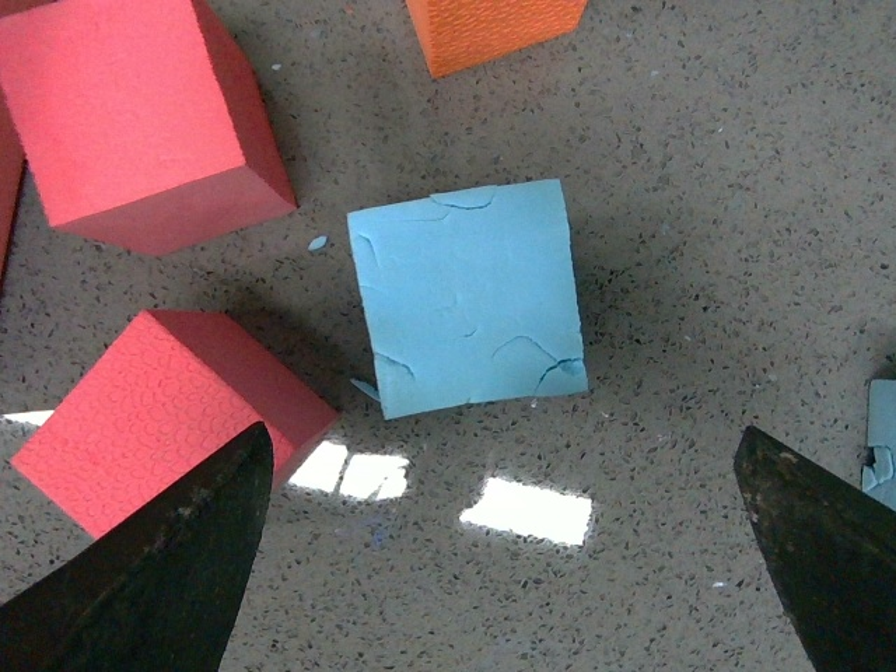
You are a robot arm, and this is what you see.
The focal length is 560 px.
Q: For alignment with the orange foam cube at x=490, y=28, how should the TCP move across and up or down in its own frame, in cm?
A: It's 0.5 centimetres right and 6.5 centimetres up in the gripper's frame.
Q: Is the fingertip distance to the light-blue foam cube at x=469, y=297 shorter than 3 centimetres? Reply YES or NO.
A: NO
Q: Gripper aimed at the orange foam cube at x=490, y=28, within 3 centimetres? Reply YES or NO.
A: NO
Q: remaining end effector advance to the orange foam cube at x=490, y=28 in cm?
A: Roughly 14.2 centimetres ahead of the tips.
